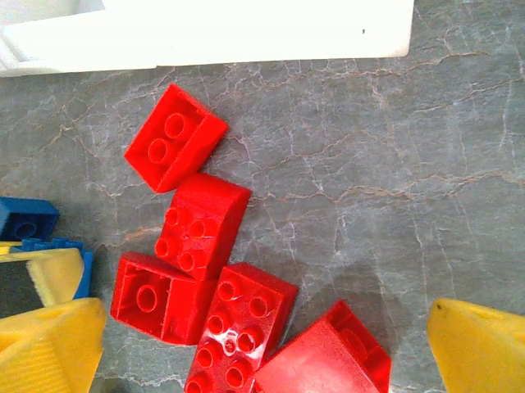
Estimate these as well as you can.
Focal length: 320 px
Question: With the red lego seen at (x=181, y=133) as the fixed target, is the blue lego seen at (x=26, y=219) moved down or up in the image?
Answer: up

Question: Horizontally in the photo, is the path from the red lego seen at (x=181, y=133) to the blue lego seen at (x=26, y=219) to the right or to the left?
Answer: left

Question: Would the gripper's fingertips be past the red lego seen at (x=181, y=133) after a 200 mm push forward? Answer yes or no.
Answer: yes

